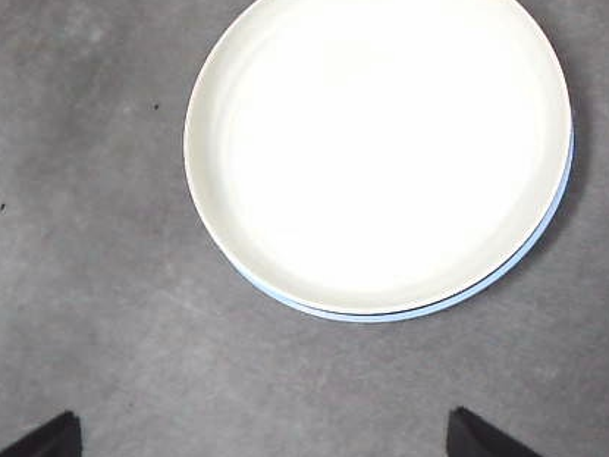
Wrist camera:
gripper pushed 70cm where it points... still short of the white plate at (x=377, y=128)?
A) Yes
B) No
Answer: B
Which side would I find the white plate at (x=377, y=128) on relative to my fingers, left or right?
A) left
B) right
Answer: B
